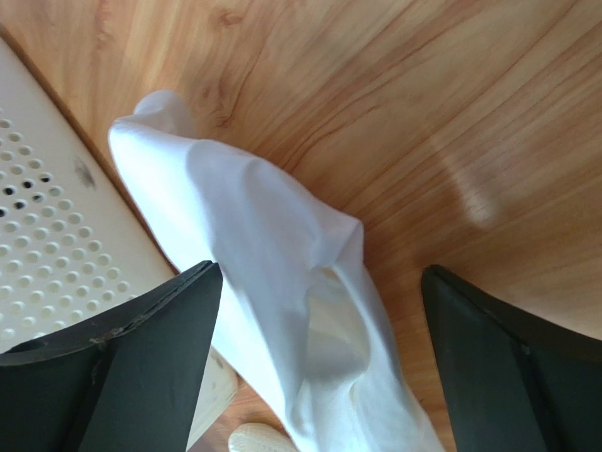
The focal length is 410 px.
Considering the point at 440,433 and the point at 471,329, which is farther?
the point at 440,433

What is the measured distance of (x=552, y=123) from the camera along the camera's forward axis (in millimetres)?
101

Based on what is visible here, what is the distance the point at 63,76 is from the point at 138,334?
0.246 metres

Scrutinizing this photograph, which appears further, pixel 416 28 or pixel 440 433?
pixel 440 433

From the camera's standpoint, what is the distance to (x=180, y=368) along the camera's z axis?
0.365 ft

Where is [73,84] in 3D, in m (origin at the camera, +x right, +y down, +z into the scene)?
(-0.145, -0.090, 0.263)

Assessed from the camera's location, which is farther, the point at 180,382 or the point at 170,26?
the point at 170,26

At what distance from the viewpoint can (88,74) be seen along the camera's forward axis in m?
0.245

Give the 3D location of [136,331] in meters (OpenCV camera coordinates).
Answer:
(-0.035, 0.022, 0.087)

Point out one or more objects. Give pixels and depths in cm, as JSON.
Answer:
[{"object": "basket wall", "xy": [9, 217], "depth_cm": 23.9}, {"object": "bra", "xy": [283, 310], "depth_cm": 13.6}]

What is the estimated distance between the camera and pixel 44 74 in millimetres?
283

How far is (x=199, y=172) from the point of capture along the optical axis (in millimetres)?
139

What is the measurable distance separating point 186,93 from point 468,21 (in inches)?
5.26

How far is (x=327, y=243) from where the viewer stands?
0.430ft

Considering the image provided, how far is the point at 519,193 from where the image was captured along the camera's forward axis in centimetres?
11.5

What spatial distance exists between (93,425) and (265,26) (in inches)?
5.19

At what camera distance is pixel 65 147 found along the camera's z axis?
0.273 m

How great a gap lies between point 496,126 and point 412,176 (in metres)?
0.032
